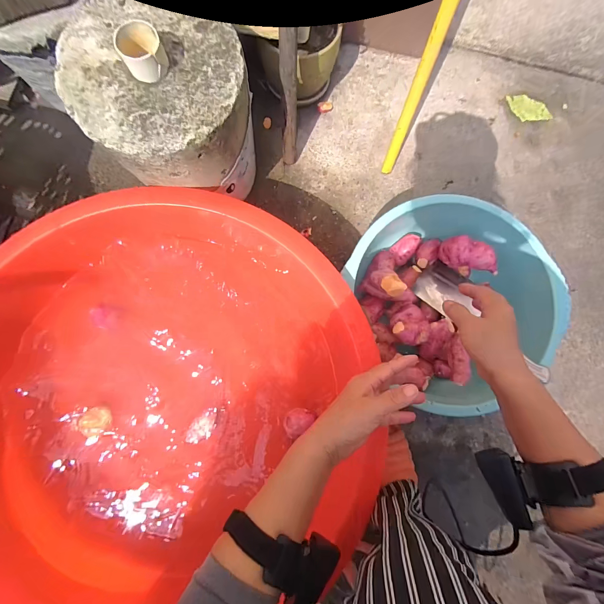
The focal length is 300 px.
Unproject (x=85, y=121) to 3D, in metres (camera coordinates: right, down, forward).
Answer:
(-0.266, -0.222, 0.372)

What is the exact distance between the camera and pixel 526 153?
0.678 m

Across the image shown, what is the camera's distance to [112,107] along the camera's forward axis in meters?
0.375

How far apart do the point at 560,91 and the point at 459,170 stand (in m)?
0.305

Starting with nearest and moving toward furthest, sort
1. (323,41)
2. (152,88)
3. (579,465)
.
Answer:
1. (579,465)
2. (152,88)
3. (323,41)

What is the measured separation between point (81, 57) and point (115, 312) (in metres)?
0.361

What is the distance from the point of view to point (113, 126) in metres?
0.373

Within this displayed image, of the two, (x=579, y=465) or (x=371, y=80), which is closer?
(x=579, y=465)

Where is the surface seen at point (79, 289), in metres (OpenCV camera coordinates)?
(-0.389, -0.022, 0.531)

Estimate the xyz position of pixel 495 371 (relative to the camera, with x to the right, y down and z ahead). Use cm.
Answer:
(21.3, 7.6, 33.4)

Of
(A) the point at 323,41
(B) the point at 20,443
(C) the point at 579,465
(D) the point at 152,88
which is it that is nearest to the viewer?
(C) the point at 579,465

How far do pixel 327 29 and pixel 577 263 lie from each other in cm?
71.7

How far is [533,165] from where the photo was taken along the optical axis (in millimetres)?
678

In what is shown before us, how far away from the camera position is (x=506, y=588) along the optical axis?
547 mm

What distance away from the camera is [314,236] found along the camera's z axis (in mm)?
638

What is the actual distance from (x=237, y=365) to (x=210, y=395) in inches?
2.71

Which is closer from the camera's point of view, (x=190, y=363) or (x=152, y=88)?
(x=152, y=88)

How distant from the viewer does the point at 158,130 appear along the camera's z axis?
0.376 m

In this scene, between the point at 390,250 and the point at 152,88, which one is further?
the point at 390,250

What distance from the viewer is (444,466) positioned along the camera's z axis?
1.983 ft

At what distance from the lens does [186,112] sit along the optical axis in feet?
1.236

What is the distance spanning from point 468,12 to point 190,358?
0.867 m

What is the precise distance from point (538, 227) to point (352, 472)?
66.7 centimetres
